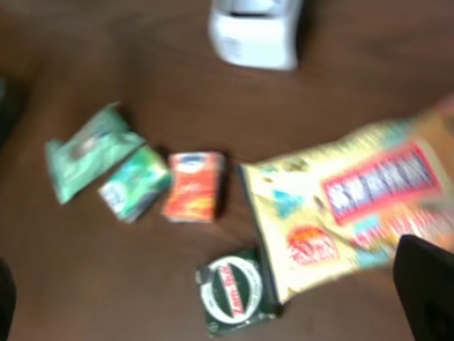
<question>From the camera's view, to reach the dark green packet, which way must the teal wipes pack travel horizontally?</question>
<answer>right</answer>
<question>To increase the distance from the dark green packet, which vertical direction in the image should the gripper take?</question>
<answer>up</answer>
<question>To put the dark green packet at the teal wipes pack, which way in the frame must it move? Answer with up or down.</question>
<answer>up</answer>
